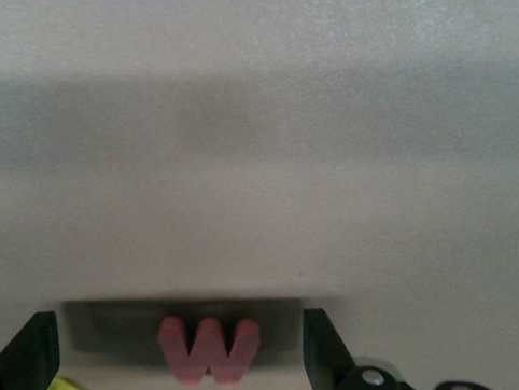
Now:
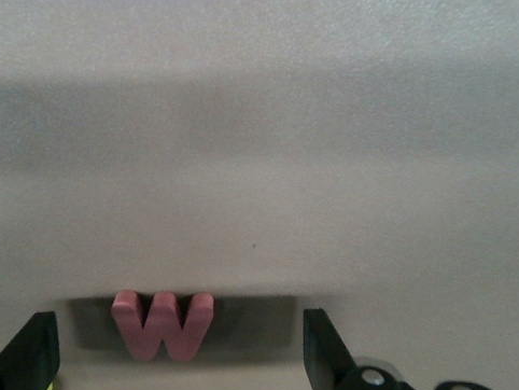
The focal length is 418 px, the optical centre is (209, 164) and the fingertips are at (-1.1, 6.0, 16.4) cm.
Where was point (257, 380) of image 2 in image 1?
[262, 385]
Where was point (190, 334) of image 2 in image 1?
[200, 342]
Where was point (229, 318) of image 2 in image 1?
[233, 321]
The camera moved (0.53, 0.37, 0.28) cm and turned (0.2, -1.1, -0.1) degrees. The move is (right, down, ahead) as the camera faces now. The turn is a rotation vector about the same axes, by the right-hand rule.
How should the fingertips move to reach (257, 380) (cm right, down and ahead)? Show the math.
Match in image 1: (262, 385)
Lens distortion: small
With the camera's turn undone = (262, 385) rotated by (-0.2, 1.1, 0.1) degrees = (270, 388)
Disparity in x = 270 − 257 = 13 px
Pixels from centre = 270 − 209 = 61 px
Depth = (focal length × move right − pixels from centre × move ahead) / disparity = (418 × 0.53 − 61 × 0.28) / 13 = (221.54 − 17.08) / 13 = 204.46 / 13 = 15.7 cm
Right of the camera ≈ 1.9 cm
Down from the camera ≈ 8.2 cm
From the fingertips = (right, down, depth) − fingertips = (1.9, 8.2, 15.7) − (-1.1, 6.0, 16.4) = (3.0, 2.2, -0.7) cm
Between the fingers? no
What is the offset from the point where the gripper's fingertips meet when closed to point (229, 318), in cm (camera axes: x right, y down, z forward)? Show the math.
Match in image 1: (233, 321)
Lens distortion: small, but the shift is too small to rely on once the turn is undone
Depth ≈ 15.5 cm
Right of the camera = (x − centre x) × depth / focal length = (229 − 209) × 15.5 / 418 = 0.7 cm
Down from the camera = (y − centre y) × depth / focal length = (318 − 164) × 15.5 / 418 = 5.7 cm
From the fingertips = (right, down, depth) − fingertips = (0.7, 5.7, 15.5) − (-1.1, 6.0, 16.4) = (1.8, -0.3, -0.9) cm
Between the fingers? yes
